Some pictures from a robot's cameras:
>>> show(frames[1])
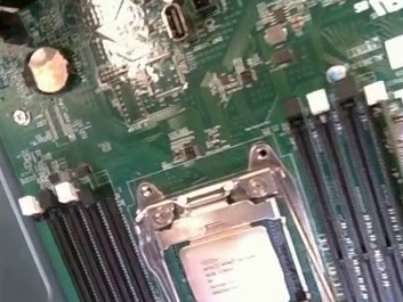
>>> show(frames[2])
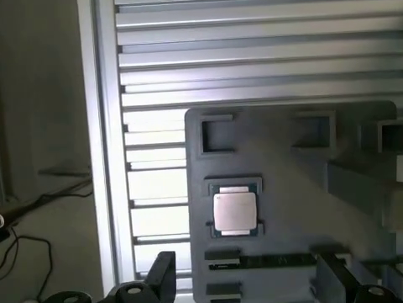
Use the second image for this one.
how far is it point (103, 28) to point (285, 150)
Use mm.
218 millimetres.
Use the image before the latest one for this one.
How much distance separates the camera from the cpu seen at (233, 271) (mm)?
198 millimetres.
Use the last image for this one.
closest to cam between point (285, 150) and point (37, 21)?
Point (285, 150).
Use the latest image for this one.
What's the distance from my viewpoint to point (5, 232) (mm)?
1226 millimetres.
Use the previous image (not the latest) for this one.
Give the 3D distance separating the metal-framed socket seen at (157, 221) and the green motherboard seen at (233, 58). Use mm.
80 millimetres.
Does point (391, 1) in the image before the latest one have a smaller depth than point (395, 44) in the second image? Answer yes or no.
Yes.
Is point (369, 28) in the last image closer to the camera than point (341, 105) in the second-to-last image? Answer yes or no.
No.
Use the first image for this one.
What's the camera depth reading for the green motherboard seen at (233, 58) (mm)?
195 millimetres.
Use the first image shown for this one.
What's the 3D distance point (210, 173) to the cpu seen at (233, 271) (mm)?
45 millimetres.
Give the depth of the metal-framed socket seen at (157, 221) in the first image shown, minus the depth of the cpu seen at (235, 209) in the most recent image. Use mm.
-112 millimetres.
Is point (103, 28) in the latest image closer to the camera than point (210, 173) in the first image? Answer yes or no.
No.
